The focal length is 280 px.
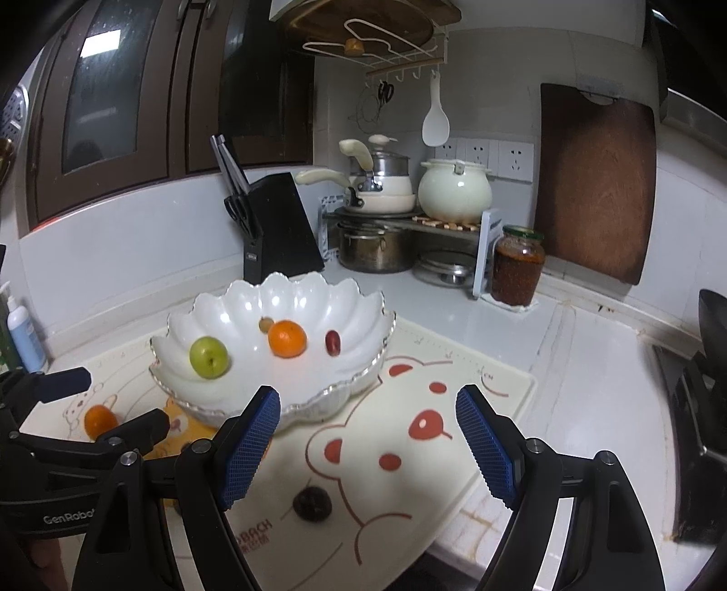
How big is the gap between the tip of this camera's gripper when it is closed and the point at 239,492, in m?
0.077

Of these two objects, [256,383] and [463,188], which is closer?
[256,383]

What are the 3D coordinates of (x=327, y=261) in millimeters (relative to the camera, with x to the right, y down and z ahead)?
(-103, -133, 711)

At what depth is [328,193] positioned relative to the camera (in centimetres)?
64.1

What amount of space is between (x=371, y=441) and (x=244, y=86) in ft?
2.542

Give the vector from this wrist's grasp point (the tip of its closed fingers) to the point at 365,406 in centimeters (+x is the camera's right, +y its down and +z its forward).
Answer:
(-0.3, 6.0, 14.9)

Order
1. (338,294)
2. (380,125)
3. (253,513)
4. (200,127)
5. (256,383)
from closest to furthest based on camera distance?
(253,513) < (256,383) < (338,294) < (200,127) < (380,125)

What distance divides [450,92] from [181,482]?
0.798 metres

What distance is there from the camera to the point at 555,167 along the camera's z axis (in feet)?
1.383

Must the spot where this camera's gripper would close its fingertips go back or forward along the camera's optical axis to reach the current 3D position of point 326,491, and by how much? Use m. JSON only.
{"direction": "forward", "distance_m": 0.060}

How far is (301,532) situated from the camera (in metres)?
0.154

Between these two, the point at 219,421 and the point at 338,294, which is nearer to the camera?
the point at 219,421

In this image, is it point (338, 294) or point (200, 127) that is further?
point (200, 127)

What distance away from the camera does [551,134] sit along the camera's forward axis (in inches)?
15.55

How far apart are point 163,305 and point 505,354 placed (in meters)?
0.627

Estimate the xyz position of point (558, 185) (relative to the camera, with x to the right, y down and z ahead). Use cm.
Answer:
(39.2, -26.2, 43.3)

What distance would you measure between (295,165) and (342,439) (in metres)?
0.698

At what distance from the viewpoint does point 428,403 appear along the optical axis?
0.280m

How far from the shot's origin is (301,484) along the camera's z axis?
7.61 inches

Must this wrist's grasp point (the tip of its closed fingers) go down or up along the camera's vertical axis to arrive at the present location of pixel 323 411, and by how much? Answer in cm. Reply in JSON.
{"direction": "down", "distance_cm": 4.3}

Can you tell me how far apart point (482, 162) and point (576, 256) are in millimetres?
303

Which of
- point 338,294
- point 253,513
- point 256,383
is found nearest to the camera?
point 253,513

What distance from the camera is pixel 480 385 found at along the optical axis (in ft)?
0.996

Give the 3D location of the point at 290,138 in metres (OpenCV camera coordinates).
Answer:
(-0.206, -0.467, 0.629)

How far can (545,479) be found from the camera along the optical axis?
0.160ft

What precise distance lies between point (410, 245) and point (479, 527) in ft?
1.884

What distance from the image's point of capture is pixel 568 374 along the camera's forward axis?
30.8cm
